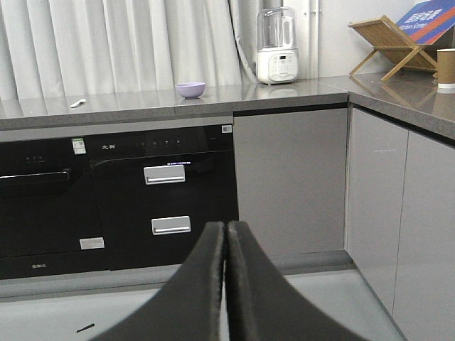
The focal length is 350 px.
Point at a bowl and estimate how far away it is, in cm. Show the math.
Position in the image: (188, 90)
Endpoints: (176, 90), (203, 90)
Apparent span = 203 − 176 = 27 px
Real span ≈ 11.4 cm
Depth = focal length × real span ÷ apparent span = 350 × 11.4 ÷ 27 = 147.8 cm
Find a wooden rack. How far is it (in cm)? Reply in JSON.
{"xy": [381, 32], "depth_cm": 160.0}
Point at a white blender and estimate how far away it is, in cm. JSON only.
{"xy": [277, 56], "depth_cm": 173.9}
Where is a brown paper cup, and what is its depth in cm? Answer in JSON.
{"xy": [444, 83], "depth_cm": 129.1}
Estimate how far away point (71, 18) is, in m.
1.847
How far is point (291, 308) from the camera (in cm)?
7.0
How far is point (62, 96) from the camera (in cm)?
196.2
